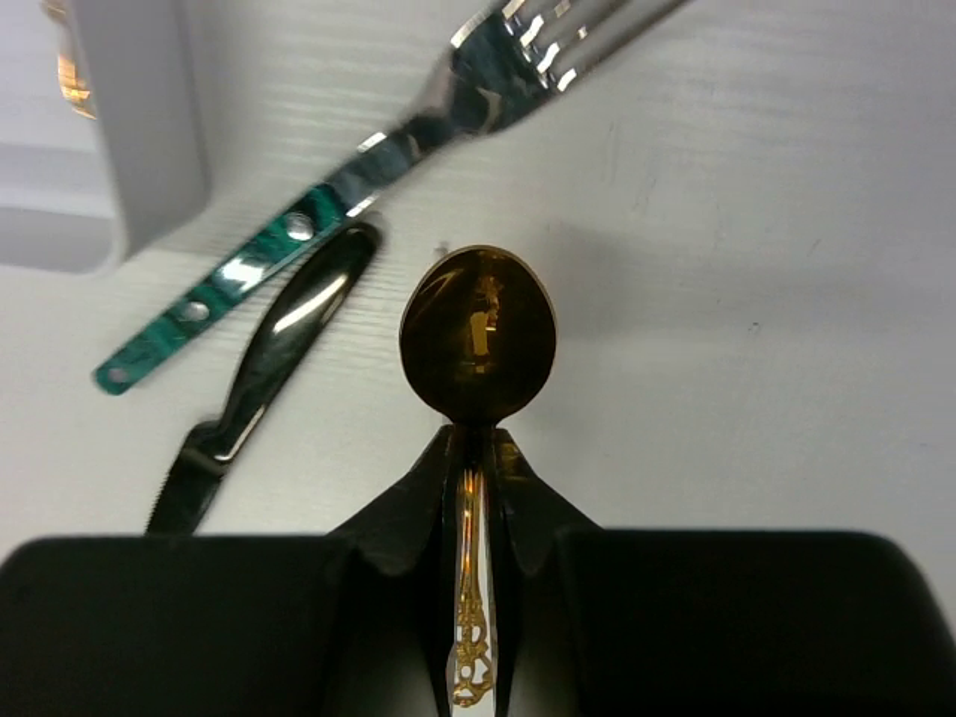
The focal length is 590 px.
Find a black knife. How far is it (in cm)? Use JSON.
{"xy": [314, 295], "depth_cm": 17.3}
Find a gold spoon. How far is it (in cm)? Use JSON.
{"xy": [480, 335], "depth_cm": 13.1}
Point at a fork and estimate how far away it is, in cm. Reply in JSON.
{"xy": [502, 67], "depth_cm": 13.7}
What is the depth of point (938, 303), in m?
0.15
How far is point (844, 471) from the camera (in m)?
0.18
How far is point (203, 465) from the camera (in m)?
0.22
